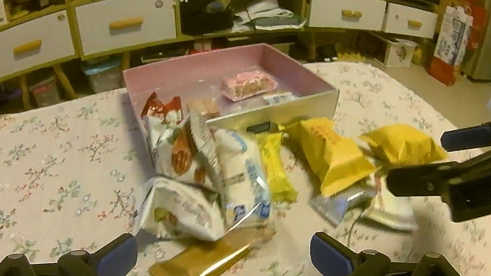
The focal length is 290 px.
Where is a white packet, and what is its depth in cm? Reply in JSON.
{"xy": [176, 209], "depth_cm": 22.7}
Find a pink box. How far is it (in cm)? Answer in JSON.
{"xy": [190, 77], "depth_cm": 46.5}
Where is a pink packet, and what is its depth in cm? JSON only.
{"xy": [248, 84], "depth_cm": 40.2}
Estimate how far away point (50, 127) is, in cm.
38.6
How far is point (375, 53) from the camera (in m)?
1.411
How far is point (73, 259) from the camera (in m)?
0.086
